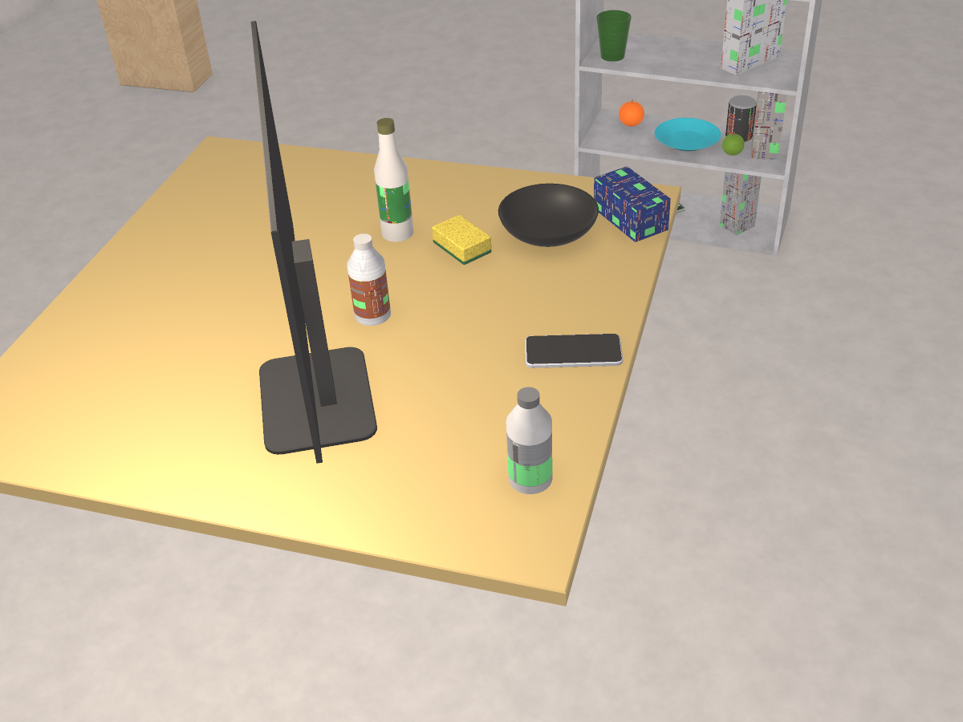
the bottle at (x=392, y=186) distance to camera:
2.02 metres
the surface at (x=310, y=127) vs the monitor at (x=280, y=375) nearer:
the monitor at (x=280, y=375)
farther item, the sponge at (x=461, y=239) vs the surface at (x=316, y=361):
the sponge at (x=461, y=239)
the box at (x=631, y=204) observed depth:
2.03 metres
